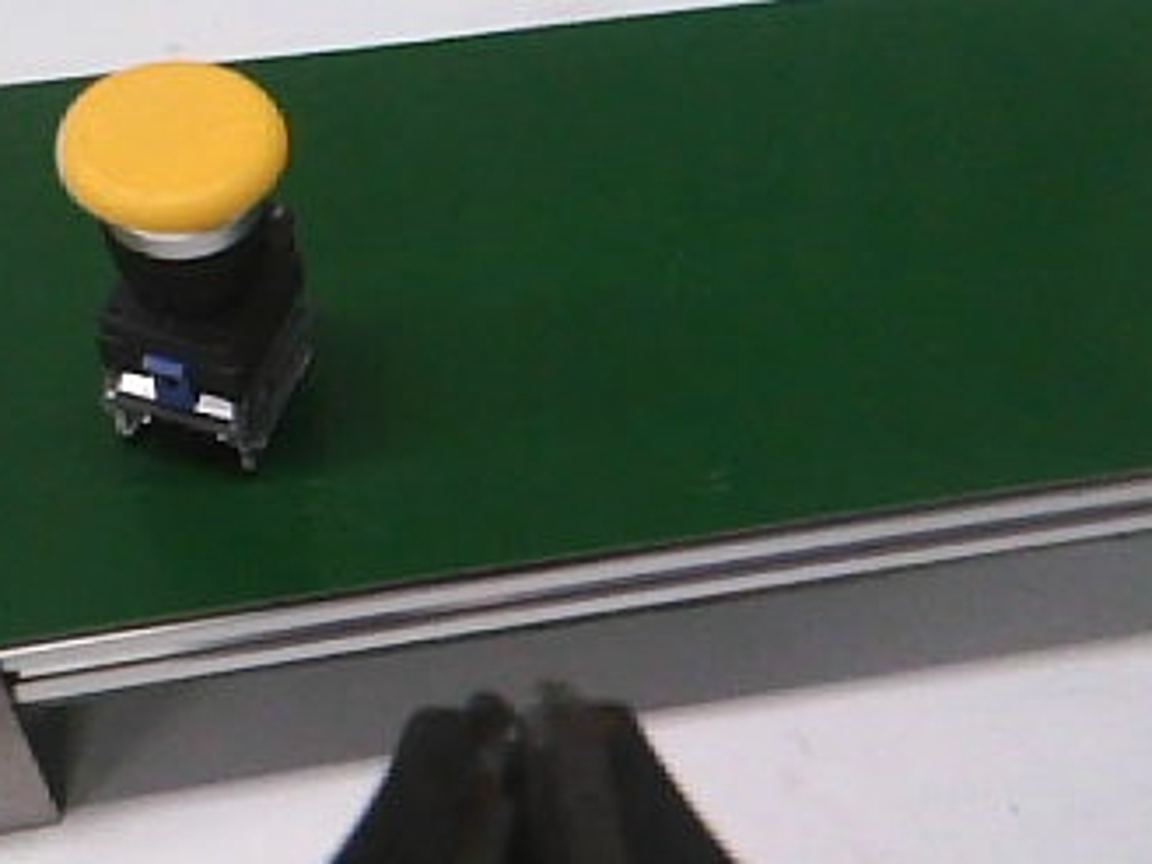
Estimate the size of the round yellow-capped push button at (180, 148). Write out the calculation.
Real size ≈ 3.8 cm
Edges: (57, 148), (288, 148)
Apparent size = 288 − 57 = 231 px
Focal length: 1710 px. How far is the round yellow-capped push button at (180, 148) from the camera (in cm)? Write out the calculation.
Distance from the camera = focal length × real size ÷ apparent size = 1710 × 3.8 ÷ 231 = 28.1 cm
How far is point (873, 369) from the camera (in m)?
0.35
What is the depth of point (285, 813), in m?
0.37
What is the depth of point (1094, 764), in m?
0.38
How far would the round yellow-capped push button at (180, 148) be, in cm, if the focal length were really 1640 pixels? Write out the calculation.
Distance from the camera = focal length × real size ÷ apparent size = 1640 × 3.8 ÷ 231 = 27.0 cm
